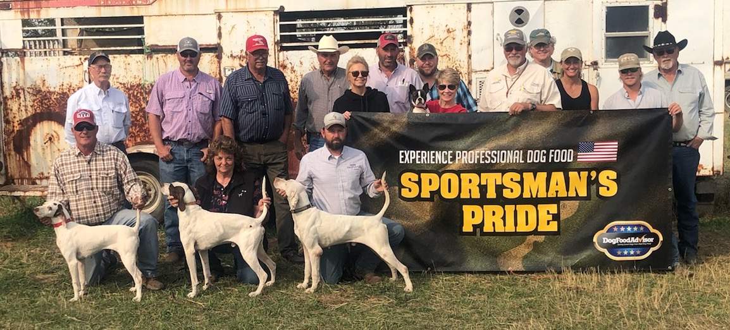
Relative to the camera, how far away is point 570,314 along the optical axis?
4484mm

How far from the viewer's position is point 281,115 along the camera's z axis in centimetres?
620

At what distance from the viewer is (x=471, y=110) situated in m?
6.22

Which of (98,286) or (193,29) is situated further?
(193,29)

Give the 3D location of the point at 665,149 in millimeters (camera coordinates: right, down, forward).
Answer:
(2662, -137, 5578)

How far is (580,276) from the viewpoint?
17.6ft

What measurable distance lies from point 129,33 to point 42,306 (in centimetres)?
381

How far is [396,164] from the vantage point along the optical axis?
5715 mm

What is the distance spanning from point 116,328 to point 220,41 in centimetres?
393

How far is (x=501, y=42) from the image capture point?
7082 mm

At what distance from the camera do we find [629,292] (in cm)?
496

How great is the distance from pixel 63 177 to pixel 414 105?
3094mm

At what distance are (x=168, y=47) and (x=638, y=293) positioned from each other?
568 centimetres

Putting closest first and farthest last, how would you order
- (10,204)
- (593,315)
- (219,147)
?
(593,315) < (219,147) < (10,204)

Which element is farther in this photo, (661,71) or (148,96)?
(148,96)

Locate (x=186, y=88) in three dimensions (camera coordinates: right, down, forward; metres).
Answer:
(-1.76, -0.75, 6.18)

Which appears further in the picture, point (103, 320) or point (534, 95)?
point (534, 95)

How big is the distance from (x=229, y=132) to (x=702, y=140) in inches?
173

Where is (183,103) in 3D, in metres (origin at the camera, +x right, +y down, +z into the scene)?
(-1.77, -0.60, 6.15)

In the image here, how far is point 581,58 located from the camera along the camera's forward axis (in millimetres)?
5832

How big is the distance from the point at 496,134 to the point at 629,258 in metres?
1.60

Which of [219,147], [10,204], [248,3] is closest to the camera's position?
[219,147]

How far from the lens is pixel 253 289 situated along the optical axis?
5.24 meters
